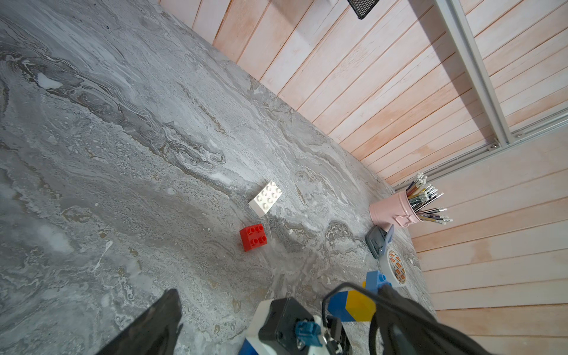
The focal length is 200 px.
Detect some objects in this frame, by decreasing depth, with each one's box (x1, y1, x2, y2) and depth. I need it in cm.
pink metal bucket: [369, 191, 421, 231], 55.6 cm
dark gray plastic object: [365, 225, 394, 259], 54.3 cm
white toy brick: [248, 180, 282, 217], 34.3 cm
blue and yellow block: [328, 271, 391, 322], 32.3 cm
red toy brick: [240, 224, 267, 252], 29.9 cm

